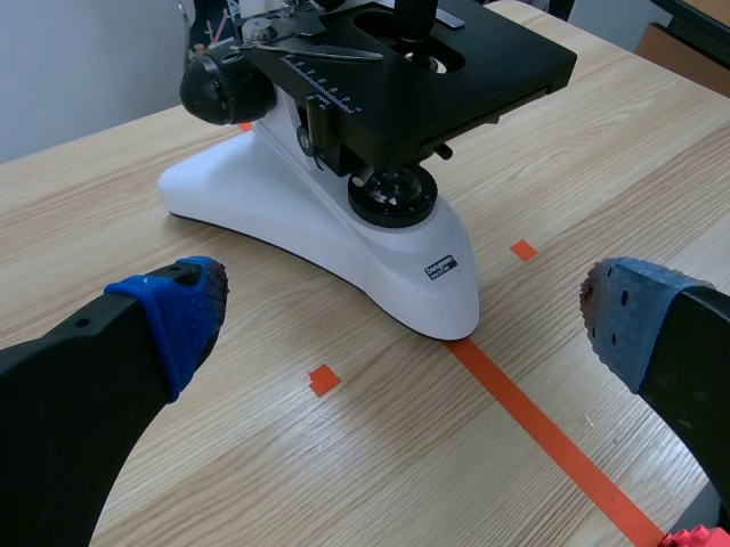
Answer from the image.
Camera distance of pixel 37,140?
Answer: 109.4 centimetres.
Camera distance of pixel 549,263?
Answer: 39.6 centimetres.
Camera distance of pixel 130,195?
Answer: 43.2 centimetres.
Camera distance of pixel 33,124?
Answer: 107.8 centimetres.
Camera distance of pixel 667,276?
Answer: 8.8 centimetres.
